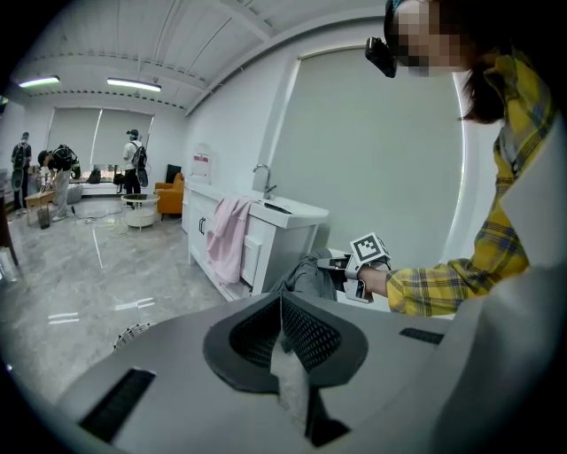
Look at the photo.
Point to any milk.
not found
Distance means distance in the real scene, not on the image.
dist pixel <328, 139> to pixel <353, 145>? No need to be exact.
21 cm
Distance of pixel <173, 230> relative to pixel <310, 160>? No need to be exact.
211 cm
